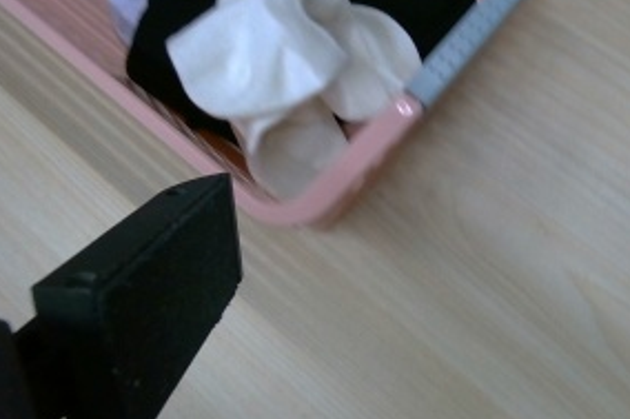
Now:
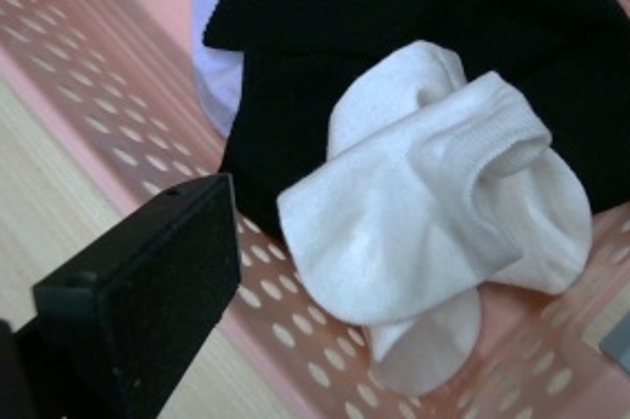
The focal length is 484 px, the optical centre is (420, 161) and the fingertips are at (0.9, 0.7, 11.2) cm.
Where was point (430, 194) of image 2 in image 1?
[282, 26]
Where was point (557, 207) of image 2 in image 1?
[397, 63]
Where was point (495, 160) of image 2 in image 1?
out of view
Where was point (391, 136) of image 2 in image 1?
out of view
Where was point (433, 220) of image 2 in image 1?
[285, 44]
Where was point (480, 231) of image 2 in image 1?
[314, 36]
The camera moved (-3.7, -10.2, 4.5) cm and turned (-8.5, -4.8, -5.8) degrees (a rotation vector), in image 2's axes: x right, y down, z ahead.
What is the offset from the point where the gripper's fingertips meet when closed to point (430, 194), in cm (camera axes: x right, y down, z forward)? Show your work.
Match in image 1: (282, 26)
Lens distortion: small
With the camera's turn undone = (282, 26) rotated by (8.5, 4.8, 5.8) degrees = (337, -64)
Parallax in y = -64 - 194 = -258 px
Pixels from centre = -64 - 161 = -225 px
Depth = (focal length * move down - pixels from centre * move ahead) / parallax = (484 * (-10.2) - (-225) * 4.5) / (-258) = (-4936.8 - (-1012.5)) / (-258) = -3924.3 / (-258) = 15.2 cm
Right of the camera = (x - centre x) * depth / focal length = (430 - 420) * 15.2 / 484 = 0.3 cm
Down from the camera = (y - centre y) * depth / focal length = (194 - 161) * 15.2 / 484 = 1.0 cm
Offset = (right, down, depth) - fingertips = (0.3, 1.0, 15.2) - (0.9, 0.7, 11.2) = (-0.6, 0.3, 4.0) cm
Between the fingers? no
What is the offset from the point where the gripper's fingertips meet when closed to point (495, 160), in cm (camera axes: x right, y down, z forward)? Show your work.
Match in image 1: out of view, so can't triangulate
Estimated depth ≈ 13.8 cm
Right of the camera = (x - centre x) * depth / focal length = (495 - 420) * 13.8 / 484 = 2.1 cm
Down from the camera = (y - centre y) * depth / focal length = (160 - 161) * 13.8 / 484 = 0.0 cm
Offset = (right, down, depth) - fingertips = (2.1, 0.0, 13.8) - (0.9, 0.7, 11.2) = (1.2, -0.7, 2.6) cm
Between the fingers? no
